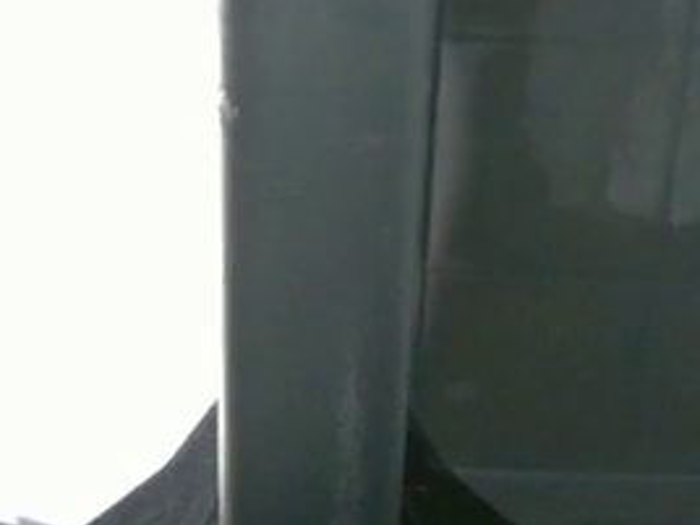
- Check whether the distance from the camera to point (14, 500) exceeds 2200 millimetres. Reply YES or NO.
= NO
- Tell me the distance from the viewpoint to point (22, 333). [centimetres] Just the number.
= 107.8
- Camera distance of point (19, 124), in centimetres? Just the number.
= 100.4
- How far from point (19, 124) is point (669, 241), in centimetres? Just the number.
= 86.6
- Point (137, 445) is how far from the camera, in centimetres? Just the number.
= 107.5
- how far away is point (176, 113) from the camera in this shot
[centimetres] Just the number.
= 95.0
